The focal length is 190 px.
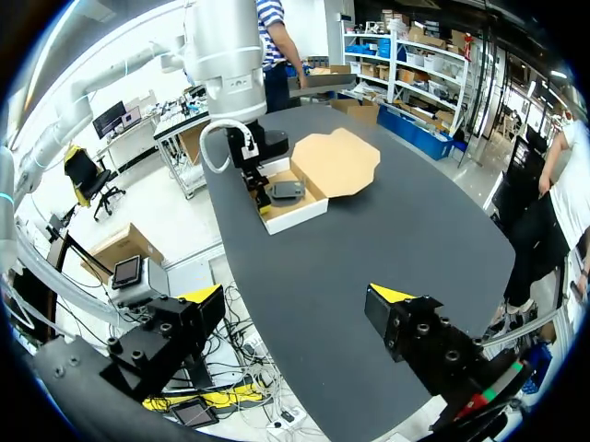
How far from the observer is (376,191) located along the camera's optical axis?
0.472m

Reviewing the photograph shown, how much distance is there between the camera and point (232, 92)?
22.7 cm

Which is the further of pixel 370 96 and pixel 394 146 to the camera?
pixel 370 96

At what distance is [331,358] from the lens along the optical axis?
24.7 cm

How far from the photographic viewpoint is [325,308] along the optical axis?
11.94 inches

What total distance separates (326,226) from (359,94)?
10.170 ft

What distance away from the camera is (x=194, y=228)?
1.431 metres

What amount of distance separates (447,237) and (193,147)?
1868 millimetres

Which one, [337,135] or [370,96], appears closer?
[337,135]

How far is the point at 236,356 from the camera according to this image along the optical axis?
76.7 cm

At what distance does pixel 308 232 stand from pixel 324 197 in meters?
0.089

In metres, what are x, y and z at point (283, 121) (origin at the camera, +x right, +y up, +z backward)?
(-0.064, 0.468, -0.818)

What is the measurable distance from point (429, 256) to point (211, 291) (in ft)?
1.351

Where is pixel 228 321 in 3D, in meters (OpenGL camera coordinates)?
(-0.391, -0.569, -0.948)

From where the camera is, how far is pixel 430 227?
1.263 feet

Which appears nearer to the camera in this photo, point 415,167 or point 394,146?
point 415,167

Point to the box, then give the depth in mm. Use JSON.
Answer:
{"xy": [296, 211], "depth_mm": 404}

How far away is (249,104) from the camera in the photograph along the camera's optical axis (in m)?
0.252
